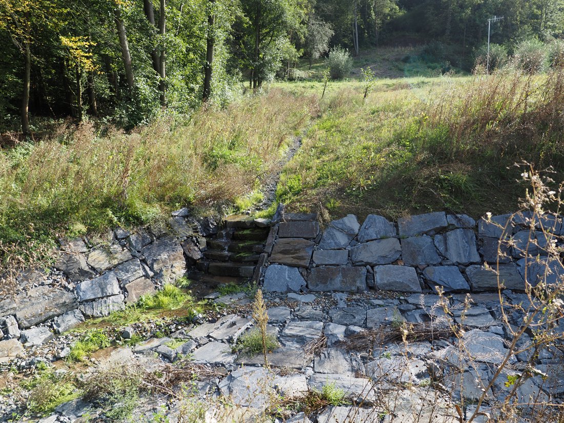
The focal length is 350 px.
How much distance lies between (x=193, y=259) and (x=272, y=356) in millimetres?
3135

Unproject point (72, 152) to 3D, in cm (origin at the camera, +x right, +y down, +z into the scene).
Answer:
(-383, -108, 637)

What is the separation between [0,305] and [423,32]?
1838 inches

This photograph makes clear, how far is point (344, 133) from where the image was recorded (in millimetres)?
10289

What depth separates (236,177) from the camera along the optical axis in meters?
7.64

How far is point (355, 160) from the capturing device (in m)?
7.62

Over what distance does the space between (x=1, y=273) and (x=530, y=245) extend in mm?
7322

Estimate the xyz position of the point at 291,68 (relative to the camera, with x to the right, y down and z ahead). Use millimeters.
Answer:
(846, -12755, 31047)

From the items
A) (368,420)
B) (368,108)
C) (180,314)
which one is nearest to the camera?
(368,420)

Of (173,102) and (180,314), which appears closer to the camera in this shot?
(180,314)

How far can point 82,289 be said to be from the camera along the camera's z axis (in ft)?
16.1

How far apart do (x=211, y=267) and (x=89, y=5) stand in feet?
27.4

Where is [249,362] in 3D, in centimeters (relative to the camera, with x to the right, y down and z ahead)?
(-34, 158, 364)

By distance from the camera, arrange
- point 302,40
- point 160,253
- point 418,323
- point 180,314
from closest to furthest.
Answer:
point 418,323
point 180,314
point 160,253
point 302,40

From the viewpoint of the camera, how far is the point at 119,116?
9.34 m

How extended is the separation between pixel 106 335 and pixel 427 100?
1044 centimetres

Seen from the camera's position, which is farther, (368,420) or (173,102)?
(173,102)

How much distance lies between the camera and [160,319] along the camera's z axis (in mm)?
4805

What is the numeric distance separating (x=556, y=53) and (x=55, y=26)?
1243 centimetres

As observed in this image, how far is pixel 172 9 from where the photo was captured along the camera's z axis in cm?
1156

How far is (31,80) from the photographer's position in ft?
48.3

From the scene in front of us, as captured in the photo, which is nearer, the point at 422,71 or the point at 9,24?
the point at 9,24

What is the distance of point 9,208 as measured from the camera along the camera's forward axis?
16.2 feet
